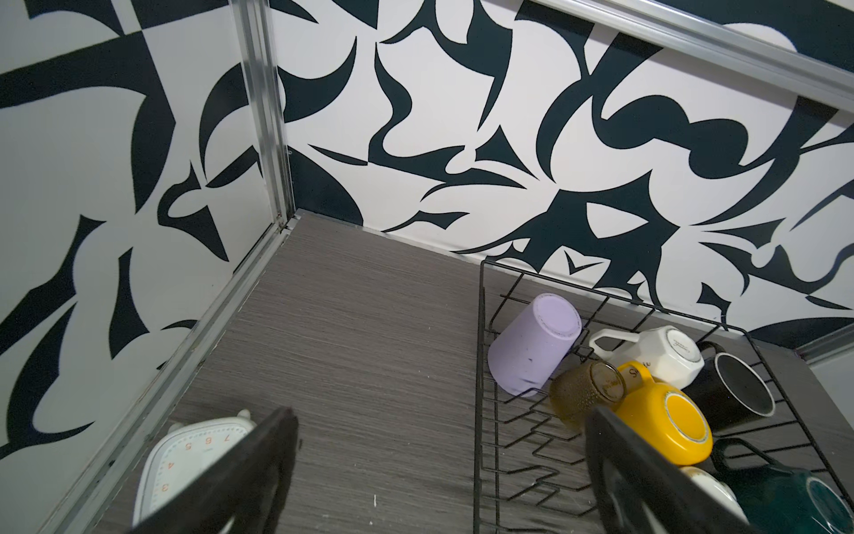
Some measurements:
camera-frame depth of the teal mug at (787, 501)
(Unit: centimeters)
It's 31.5 centimeters away.
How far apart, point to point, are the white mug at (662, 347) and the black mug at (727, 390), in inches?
It comes to 3.9 inches.
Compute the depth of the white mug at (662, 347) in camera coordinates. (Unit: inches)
Close to 15.5 inches.
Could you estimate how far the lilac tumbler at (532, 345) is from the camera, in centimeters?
Depth: 35.7 centimeters.
